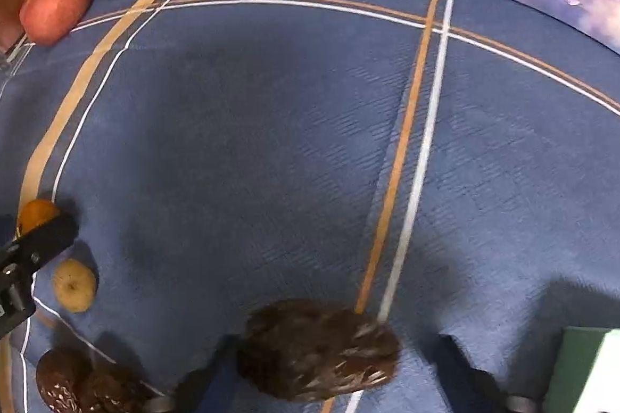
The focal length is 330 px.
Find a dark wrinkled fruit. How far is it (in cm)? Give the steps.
Location: (304, 349)
Opposite edges: (243, 340), (396, 366)
Apparent span = sqrt((396 - 243)^2 + (366 - 340)^2) = 155 px
Actual span: about 5.3 cm
Distance from the camera = focal length * actual span / apparent span = 330 * 5.3 / 155 = 11.3 cm
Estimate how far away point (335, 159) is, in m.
0.136
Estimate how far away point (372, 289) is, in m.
0.128
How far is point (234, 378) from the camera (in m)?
0.106
